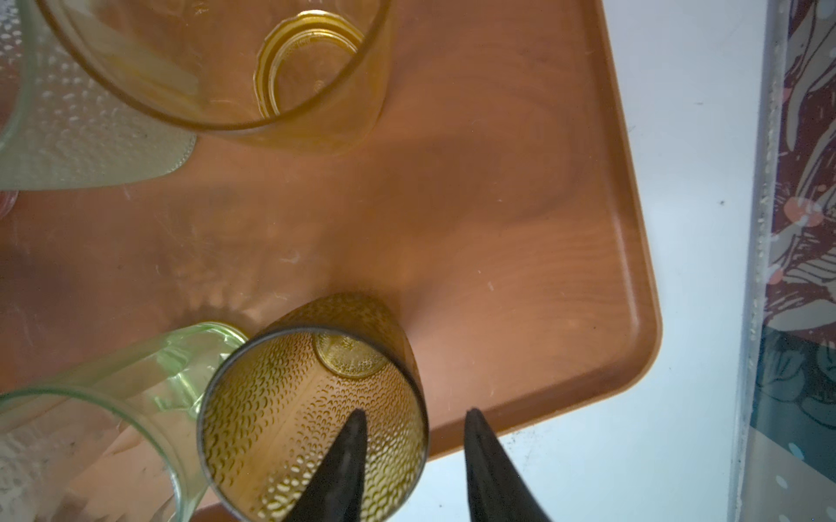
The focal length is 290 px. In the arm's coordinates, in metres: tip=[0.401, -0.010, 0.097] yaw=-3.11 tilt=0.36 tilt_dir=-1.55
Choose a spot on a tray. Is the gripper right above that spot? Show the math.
Tray: at (477, 216)
Spot straight below the gripper: (413, 423)
Error right in the picture ≈ 0.036 m
Error up in the picture ≈ 0.063 m
Picture right, in the arm's axes = (cos(yaw), sin(yaw)) = (cos(-3.11), sin(-3.11)) = (-1.000, -0.032)
Picture up, in the arm's axes = (-sin(yaw), cos(yaw)) = (0.032, -1.000)
Move = error right × picture right + error up × picture up = 0.036 × (-1.000, -0.032) + 0.063 × (0.032, -1.000) = (-0.034, -0.064) m
Target = tip + move = (0.401, -0.010) + (-0.034, -0.064) = (0.367, -0.074) m
Length of the move = √((-0.034)² + (-0.064)²) = 0.072 m
Lined up (within 0.02 m)? 0.072 ≥ 0.02, so no
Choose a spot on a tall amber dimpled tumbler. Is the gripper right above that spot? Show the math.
Tall amber dimpled tumbler: at (271, 73)
Spot straight below the gripper: (413, 423)
Error right in the picture ≈ -0.071 m
Error up in the picture ≈ 0.131 m
Picture right, in the arm's axes = (cos(yaw), sin(yaw)) = (cos(-3.11), sin(-3.11)) = (-1.000, -0.032)
Picture up, in the arm's axes = (-sin(yaw), cos(yaw)) = (0.032, -1.000)
Move = error right × picture right + error up × picture up = -0.071 × (-1.000, -0.032) + 0.131 × (0.032, -1.000) = (0.075, -0.129) m
Target = tip + move = (0.401, -0.010) + (0.075, -0.129) = (0.476, -0.139) m
Length of the move = √(0.075² + (-0.129)²) = 0.149 m
Lined up (within 0.02 m)? 0.149 ≥ 0.02, so no
